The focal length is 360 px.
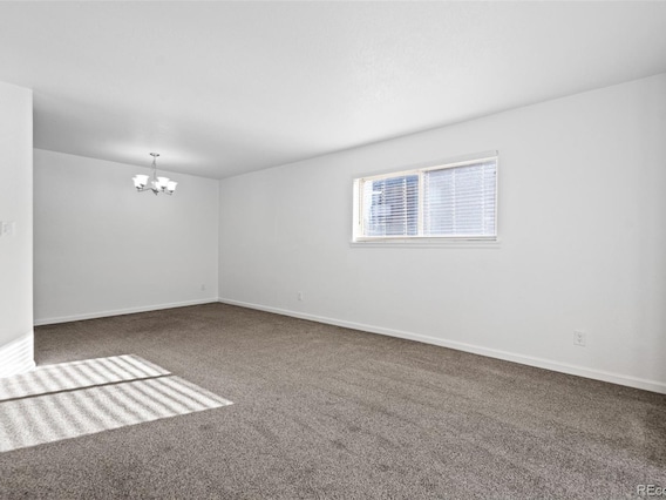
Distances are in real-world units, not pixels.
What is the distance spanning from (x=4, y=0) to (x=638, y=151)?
170 inches

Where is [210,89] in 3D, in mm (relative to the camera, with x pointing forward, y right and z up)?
(3103, -1050, 1375)

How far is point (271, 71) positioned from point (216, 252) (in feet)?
16.2

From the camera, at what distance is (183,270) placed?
6636 millimetres

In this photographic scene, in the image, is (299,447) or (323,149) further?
(323,149)

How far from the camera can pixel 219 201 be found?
23.3ft

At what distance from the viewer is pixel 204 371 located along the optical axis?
317 cm

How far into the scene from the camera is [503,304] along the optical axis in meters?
3.49

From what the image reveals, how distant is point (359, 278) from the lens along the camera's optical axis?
4.77 meters

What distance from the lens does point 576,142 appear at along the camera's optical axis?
120 inches

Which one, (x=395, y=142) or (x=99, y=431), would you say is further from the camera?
(x=395, y=142)

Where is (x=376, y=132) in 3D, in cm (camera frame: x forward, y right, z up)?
(414, 51, 136)

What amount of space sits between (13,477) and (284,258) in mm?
4271

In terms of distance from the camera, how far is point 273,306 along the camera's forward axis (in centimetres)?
601

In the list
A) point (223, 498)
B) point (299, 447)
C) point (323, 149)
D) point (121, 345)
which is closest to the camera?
point (223, 498)

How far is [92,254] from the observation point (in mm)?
5540

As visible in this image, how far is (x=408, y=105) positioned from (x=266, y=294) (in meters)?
3.94

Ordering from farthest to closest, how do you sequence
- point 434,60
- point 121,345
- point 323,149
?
1. point 323,149
2. point 121,345
3. point 434,60

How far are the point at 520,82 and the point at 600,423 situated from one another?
2.52 m

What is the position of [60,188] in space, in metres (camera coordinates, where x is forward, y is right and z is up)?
(5.23, -3.92, 0.89)

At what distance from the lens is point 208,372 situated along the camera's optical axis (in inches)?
123

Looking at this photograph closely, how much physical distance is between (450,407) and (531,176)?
2.22 metres

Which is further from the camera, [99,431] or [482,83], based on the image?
[482,83]
